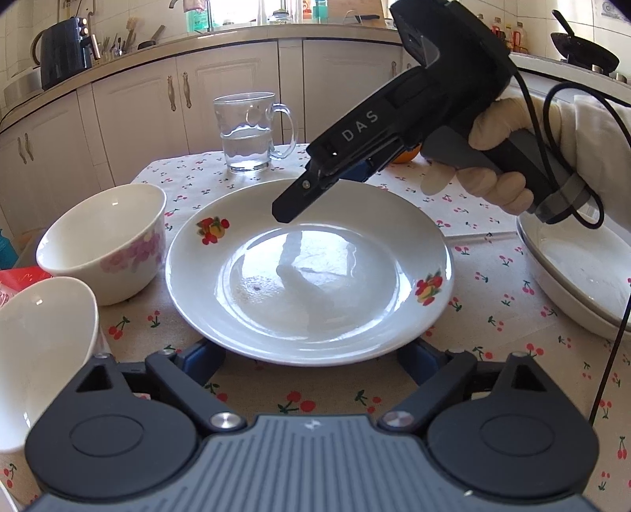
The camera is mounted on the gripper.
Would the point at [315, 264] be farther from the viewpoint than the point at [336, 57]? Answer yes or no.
No
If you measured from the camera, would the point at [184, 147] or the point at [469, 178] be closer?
The point at [469, 178]
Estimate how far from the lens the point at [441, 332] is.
16.2 centimeters
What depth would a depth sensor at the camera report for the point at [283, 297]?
17.3 centimeters
